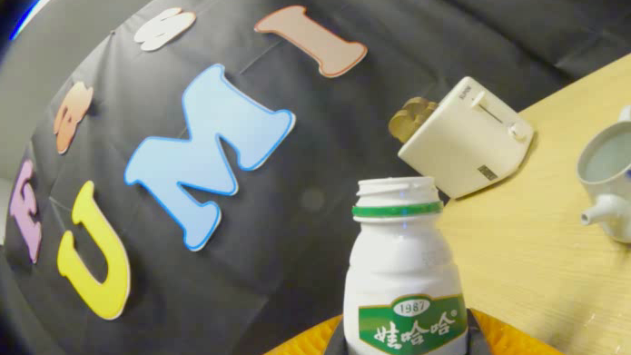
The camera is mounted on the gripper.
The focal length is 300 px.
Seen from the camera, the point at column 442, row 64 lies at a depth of 28 inches.
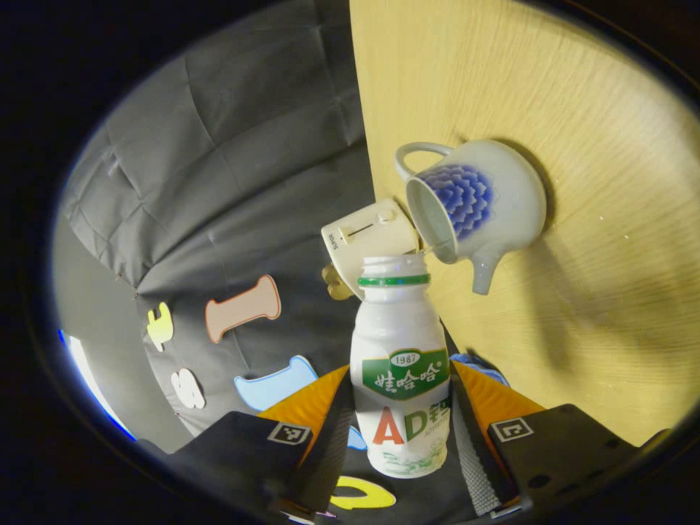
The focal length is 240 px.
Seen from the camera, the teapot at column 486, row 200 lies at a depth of 4 inches.
